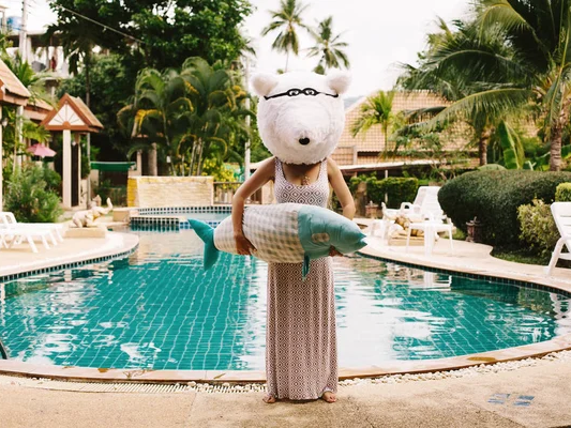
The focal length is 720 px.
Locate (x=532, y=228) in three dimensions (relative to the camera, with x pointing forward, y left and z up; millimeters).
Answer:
(12172, -4196, -245)

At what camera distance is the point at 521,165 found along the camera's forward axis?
838 inches

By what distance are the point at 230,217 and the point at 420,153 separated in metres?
22.0

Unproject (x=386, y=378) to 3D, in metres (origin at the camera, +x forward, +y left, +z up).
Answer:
(4.99, -0.70, -1.14)

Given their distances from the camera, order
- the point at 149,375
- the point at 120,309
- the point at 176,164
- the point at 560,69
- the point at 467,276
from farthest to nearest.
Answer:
the point at 176,164 → the point at 560,69 → the point at 467,276 → the point at 120,309 → the point at 149,375

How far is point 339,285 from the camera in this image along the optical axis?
34.7 feet

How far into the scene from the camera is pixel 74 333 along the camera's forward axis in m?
7.35

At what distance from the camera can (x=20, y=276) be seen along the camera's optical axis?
1044cm

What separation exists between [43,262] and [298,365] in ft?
26.3

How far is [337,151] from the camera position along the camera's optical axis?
117 ft

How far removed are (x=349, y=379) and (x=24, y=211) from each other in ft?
45.5

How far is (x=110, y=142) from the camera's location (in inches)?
1500

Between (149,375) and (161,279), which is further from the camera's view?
(161,279)

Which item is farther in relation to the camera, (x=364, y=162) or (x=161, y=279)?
(x=364, y=162)

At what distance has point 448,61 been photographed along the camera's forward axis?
56.1 ft

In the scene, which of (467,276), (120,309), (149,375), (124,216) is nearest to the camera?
(149,375)

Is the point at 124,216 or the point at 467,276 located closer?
the point at 467,276

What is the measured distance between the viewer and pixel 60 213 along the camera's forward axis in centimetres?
1793

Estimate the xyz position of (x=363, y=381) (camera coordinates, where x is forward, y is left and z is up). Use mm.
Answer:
(4910, -533, -1142)

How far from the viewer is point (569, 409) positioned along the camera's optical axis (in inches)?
160

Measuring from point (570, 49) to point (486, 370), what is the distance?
39.2 ft

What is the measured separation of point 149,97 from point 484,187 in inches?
639

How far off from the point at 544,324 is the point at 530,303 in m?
1.22
